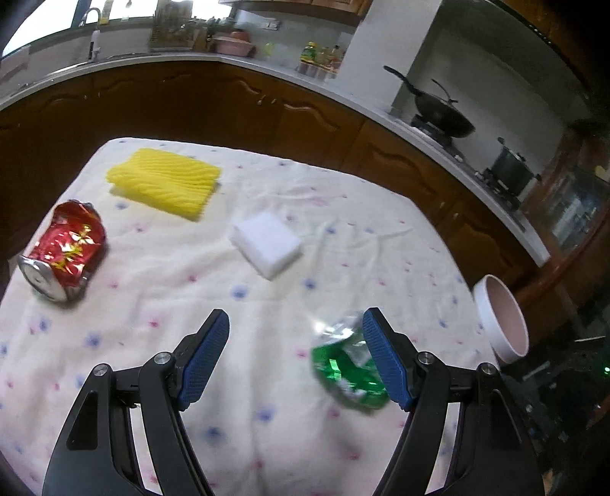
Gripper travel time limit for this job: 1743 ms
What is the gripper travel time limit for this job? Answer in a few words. 1743 ms
camera to the spot at (217, 84) distance pls
Give it in centimetres. 99 cm
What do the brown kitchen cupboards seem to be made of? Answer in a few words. Wood, it seems
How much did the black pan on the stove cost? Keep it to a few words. Can't tell from the photo
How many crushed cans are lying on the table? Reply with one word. Two
200 cm — is the wok located at (439, 111) closer than that to the camera? yes
